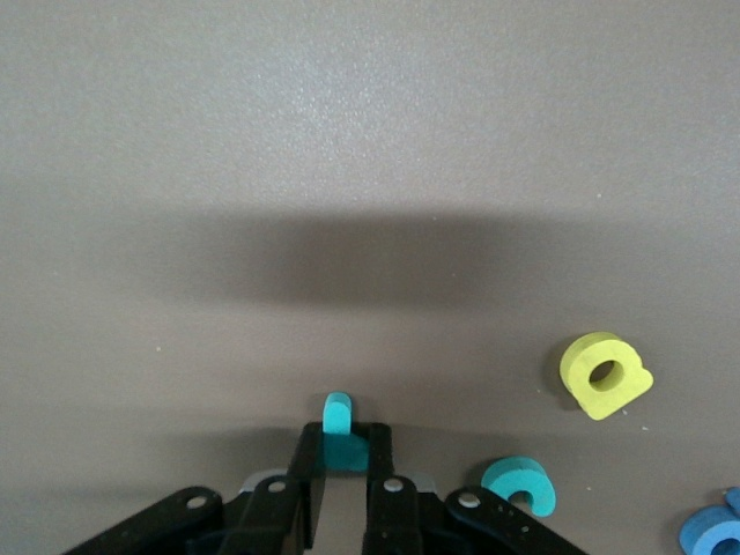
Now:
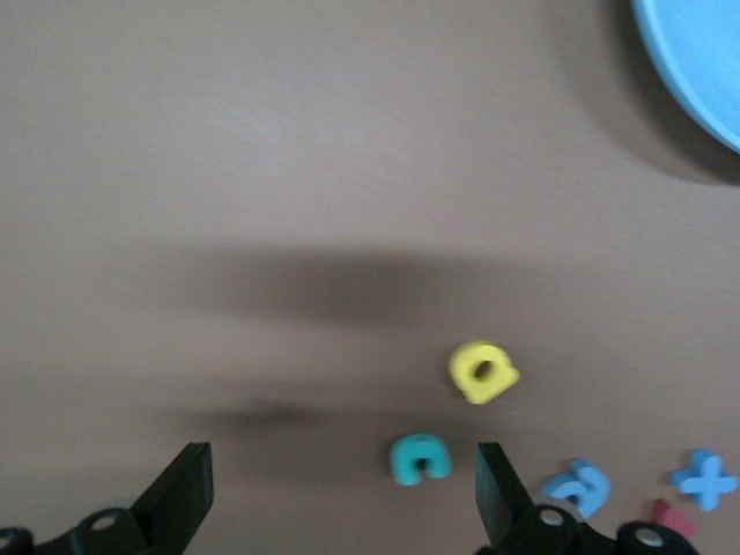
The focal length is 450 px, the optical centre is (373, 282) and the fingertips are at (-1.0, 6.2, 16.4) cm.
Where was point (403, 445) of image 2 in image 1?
[497, 473]
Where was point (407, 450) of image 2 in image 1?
[504, 480]
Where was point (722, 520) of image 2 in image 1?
out of view
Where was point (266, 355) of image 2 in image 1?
[309, 358]
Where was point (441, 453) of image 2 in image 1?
[547, 484]
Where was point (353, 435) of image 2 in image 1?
[430, 460]
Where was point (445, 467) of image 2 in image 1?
[555, 502]
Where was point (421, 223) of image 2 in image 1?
[516, 172]
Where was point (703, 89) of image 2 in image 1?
out of view
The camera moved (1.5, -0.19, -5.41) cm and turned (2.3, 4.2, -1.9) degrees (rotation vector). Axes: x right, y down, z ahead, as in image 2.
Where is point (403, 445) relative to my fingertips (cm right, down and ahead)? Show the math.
In image 1: (497, 473)
Lens distortion: small
Corrected for the turn = (497, 473) rotated by (-2.3, -4.2, 1.9) degrees = (457, 495)
Parallax in x = 457 - 403 = 54 px
Pixels from centre = 457 - 373 = 84 px
Depth = (focal length * move right - pixels from centre * move ahead) / parallax = (450 * 1.5 - 84 * (-5.41)) / 54 = (675 - (-454.44)) / 54 = 1129.44 / 54 = 20.9 cm
Right of the camera = (x - centre x) * depth / focal length = (403 - 373) * 20.9 / 450 = 1.4 cm
Down from the camera = (y - centre y) * depth / focal length = (445 - 282) * 20.9 / 450 = 7.6 cm
Offset = (right, down, depth) - fingertips = (1.4, 7.6, 20.9) - (-1.0, 6.2, 16.4) = (2.4, 1.4, 4.5) cm
Between the fingers? no
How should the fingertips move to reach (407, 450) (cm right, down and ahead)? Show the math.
In image 1: (504, 480)
Lens distortion: small
Corrected for the turn = (504, 480) rotated by (-2.3, -4.2, 1.9) degrees = (464, 502)
Parallax in x = 464 - 407 = 57 px
Pixels from centre = 464 - 373 = 91 px
Depth = (focal length * move right - pixels from centre * move ahead) / parallax = (450 * 1.5 - 91 * (-5.41)) / 57 = (675 - (-492.31)) / 57 = 1167.31 / 57 = 20.5 cm
Right of the camera = (x - centre x) * depth / focal length = (407 - 373) * 20.5 / 450 = 1.5 cm
Down from the camera = (y - centre y) * depth / focal length = (450 - 282) * 20.5 / 450 = 7.7 cm
Offset = (right, down, depth) - fingertips = (1.5, 7.7, 20.5) - (-1.0, 6.2, 16.4) = (2.5, 1.5, 4.1) cm
Between the fingers? no
